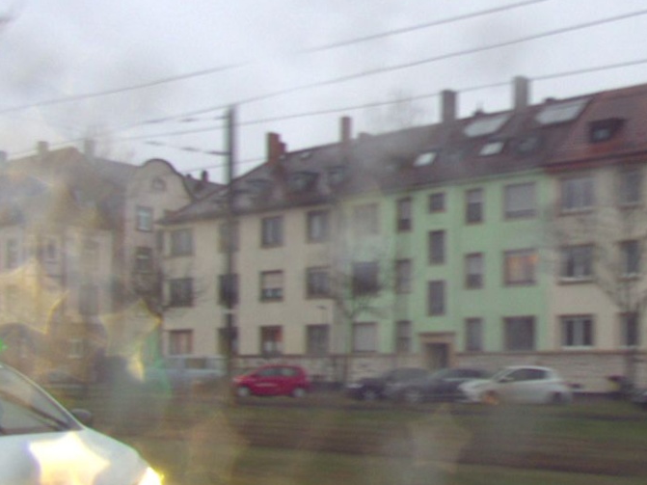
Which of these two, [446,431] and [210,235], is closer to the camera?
[446,431]

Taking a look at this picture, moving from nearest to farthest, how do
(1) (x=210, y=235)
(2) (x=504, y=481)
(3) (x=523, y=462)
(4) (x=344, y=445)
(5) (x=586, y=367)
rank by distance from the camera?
(2) (x=504, y=481) < (3) (x=523, y=462) < (4) (x=344, y=445) < (5) (x=586, y=367) < (1) (x=210, y=235)

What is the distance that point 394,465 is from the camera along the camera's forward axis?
417 inches

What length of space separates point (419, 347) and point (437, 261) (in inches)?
172

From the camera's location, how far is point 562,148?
44987 mm

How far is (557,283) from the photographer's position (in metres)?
43.3

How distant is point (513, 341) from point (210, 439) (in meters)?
34.1

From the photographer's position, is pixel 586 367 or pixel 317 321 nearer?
pixel 586 367

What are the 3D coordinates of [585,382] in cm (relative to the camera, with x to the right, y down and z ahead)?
(1174, 604, 4172)

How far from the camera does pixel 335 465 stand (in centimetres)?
1076

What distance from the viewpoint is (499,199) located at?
151ft

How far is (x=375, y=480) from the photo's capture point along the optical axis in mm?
9174

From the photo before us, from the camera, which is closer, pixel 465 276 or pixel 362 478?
pixel 362 478

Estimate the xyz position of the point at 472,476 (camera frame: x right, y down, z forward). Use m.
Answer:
(1.54, 2.35, 9.67)

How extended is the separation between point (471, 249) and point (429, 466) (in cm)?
3693

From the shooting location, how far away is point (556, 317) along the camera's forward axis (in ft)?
142

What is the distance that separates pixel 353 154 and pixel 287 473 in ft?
162

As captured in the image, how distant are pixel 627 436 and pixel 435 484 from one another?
776 centimetres

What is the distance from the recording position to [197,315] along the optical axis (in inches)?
2430

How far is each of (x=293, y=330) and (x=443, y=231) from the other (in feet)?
38.2

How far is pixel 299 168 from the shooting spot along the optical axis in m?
61.2

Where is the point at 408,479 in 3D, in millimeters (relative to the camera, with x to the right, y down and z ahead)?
(845, 2314, 9504)

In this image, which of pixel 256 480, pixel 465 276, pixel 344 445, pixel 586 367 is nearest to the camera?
pixel 256 480
